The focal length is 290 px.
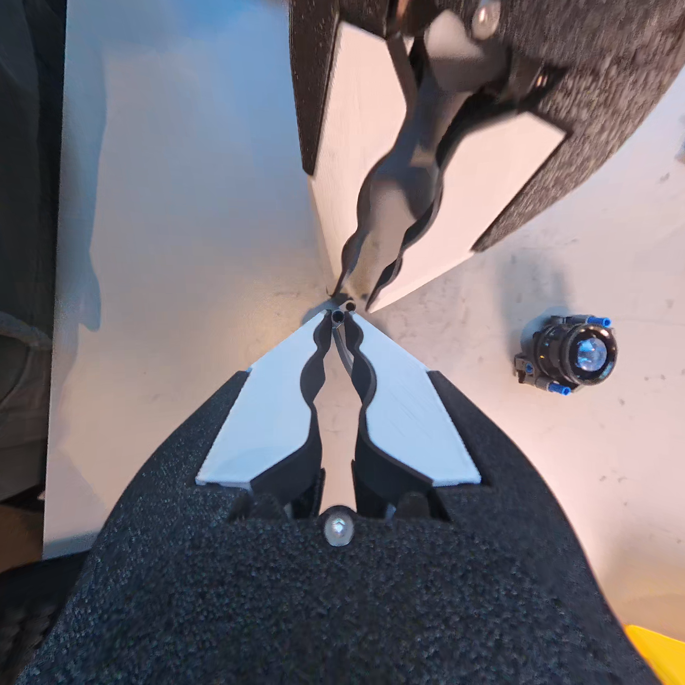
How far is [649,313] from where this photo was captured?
0.559 ft

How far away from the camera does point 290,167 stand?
15.4 cm

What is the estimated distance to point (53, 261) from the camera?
0.160 meters

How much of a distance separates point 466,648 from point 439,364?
0.147m

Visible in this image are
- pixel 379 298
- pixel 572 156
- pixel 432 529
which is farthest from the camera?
pixel 379 298

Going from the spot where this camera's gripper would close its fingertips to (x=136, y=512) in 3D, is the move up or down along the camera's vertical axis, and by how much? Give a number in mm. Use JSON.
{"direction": "down", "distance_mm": 48}

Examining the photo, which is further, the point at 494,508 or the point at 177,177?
the point at 177,177

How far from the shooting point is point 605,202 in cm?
15.8

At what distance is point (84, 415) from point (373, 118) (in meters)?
0.227

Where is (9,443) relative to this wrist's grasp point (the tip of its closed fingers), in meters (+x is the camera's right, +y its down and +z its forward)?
(-0.189, 0.072, 0.010)

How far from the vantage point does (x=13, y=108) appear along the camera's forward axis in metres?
0.120

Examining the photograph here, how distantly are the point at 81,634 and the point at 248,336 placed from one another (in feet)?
0.457

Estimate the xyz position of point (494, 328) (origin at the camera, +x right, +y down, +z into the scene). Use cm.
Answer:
(9.1, -0.9, 17.2)

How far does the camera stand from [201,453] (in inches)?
2.70

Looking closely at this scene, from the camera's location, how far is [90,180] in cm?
15.4

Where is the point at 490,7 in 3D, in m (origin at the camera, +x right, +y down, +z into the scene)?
(0.032, -0.073, 0.062)

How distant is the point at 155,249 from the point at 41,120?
0.073m

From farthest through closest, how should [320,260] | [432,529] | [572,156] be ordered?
[320,260]
[572,156]
[432,529]

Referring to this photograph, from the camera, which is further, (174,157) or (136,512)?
(174,157)

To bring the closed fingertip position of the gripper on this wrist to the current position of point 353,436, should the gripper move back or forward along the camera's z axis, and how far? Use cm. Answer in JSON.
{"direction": "forward", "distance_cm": 3.4}

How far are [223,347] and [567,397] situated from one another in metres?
0.216

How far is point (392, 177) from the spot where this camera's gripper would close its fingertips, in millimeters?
80

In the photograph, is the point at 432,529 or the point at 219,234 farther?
the point at 219,234

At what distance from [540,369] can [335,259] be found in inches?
4.89

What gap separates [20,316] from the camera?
14.2cm

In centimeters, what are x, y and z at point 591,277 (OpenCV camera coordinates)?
(14.4, -3.7, 16.6)

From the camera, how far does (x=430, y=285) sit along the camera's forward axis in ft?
0.548
